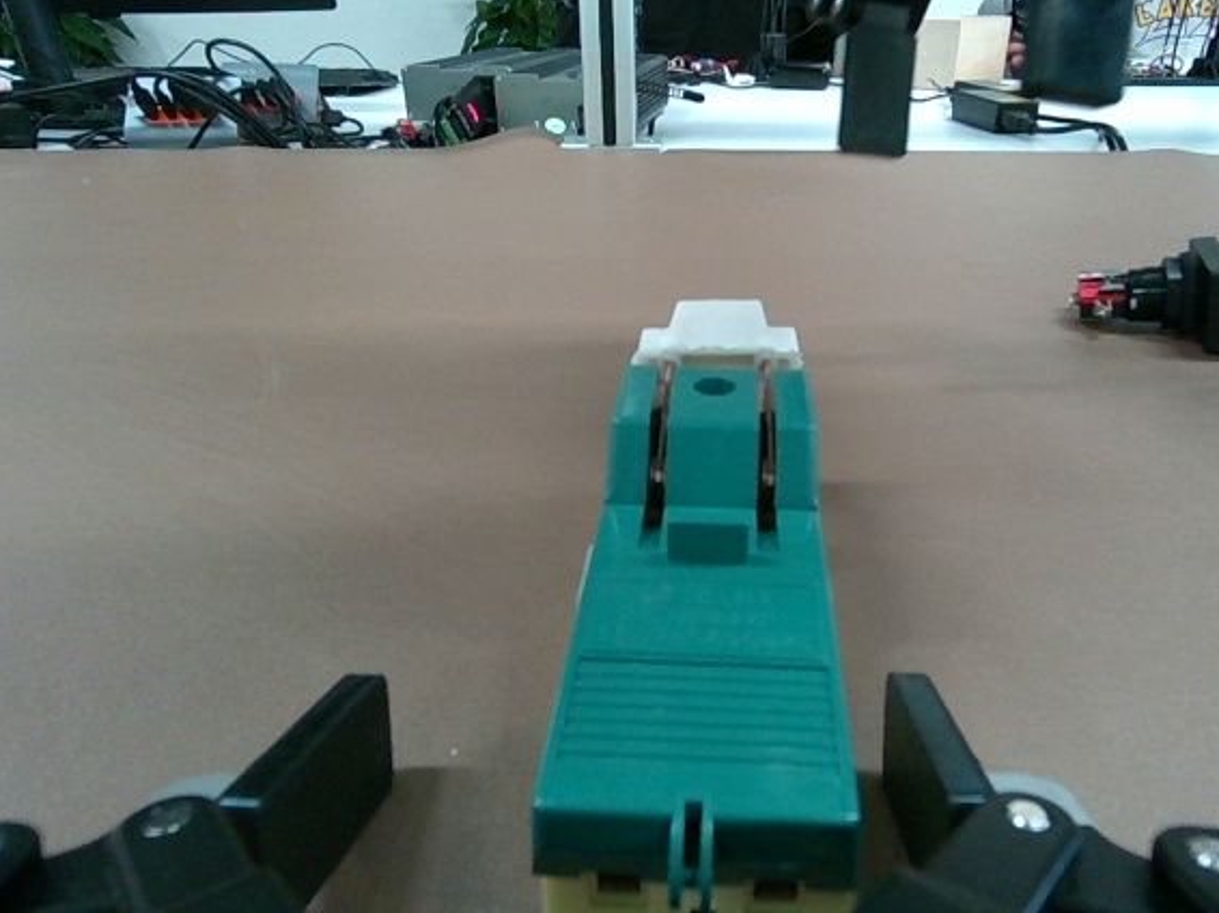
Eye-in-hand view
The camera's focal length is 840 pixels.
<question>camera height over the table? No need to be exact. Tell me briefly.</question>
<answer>The lens's height over the table is 127 mm.</answer>
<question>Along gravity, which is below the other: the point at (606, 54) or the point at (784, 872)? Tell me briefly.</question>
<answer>The one that's lower is the point at (784, 872).</answer>
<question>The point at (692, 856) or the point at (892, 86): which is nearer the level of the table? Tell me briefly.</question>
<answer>The one that's lower is the point at (692, 856).</answer>
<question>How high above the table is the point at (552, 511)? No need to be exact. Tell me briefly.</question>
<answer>Relative to the table, the height of the point at (552, 511) is 0 mm.</answer>
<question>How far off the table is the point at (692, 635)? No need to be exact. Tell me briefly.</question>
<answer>The point at (692, 635) is 31 mm above the table.</answer>
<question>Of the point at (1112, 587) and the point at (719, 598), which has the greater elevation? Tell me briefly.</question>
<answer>Of the point at (1112, 587) and the point at (719, 598), the point at (719, 598) is higher.</answer>
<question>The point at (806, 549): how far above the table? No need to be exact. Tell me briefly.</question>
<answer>Relative to the table, the height of the point at (806, 549) is 32 mm.</answer>
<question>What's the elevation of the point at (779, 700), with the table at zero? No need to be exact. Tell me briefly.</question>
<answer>Measured up from the table, the point at (779, 700) is at 31 mm.</answer>
